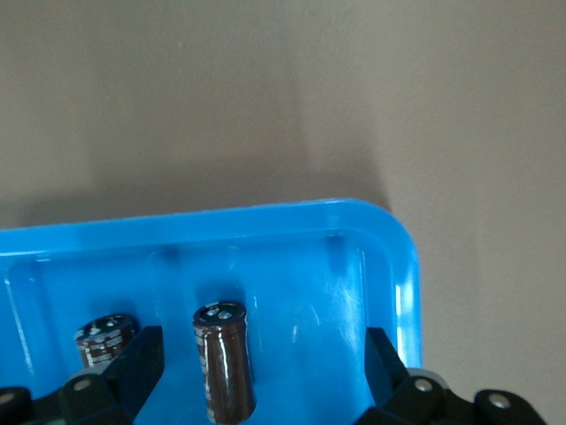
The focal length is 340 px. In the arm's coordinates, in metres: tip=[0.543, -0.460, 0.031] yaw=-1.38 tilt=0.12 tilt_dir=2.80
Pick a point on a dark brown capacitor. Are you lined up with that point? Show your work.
Dark brown capacitor: pixel (218, 322)
Going straight down, the gripper lands at: (272, 308)
Gap right in the picture ≈ -0.026 m
Gap up in the picture ≈ 0.004 m
Picture right, in the arm's axes = (cos(yaw), sin(yaw)) = (cos(-1.38), sin(-1.38)) = (0.190, -0.982)
Picture up, in the arm's axes = (-sin(yaw), cos(yaw)) = (0.982, 0.190)
Move = gap right · picture right + gap up · picture up = -0.026 · (0.190, -0.982) + 0.004 · (0.982, 0.190) = (-0.001, 0.026) m
Target = tip + move = (0.543, -0.460) + (-0.001, 0.026) = (0.542, -0.434) m
Length of the move = √((-0.001)² + 0.026²) = 0.026 m
Lined up (within 0.02 m)? 0.026 ≥ 0.02, so no
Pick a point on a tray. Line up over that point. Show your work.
Tray: pixel (321, 270)
Going straight down, the gripper lands at: (272, 308)
Gap right in the picture ≈ 0.028 m
Gap up in the picture ≈ 0.025 m
Picture right, in the arm's axes = (cos(yaw), sin(yaw)) = (cos(-1.38), sin(-1.38)) = (0.190, -0.982)
Picture up, in the arm's axes = (-sin(yaw), cos(yaw)) = (0.982, 0.190)
Move = gap right · picture right + gap up · picture up = 0.028 · (0.190, -0.982) + 0.025 · (0.982, 0.190) = (0.030, -0.023) m
Target = tip + move = (0.543, -0.460) + (0.030, -0.023) = (0.573, -0.483) m
Length of the move = √(0.030² + (-0.023)²) = 0.038 m
Already lined up (within 0.02 m)? 0.038 ≥ 0.02, so no
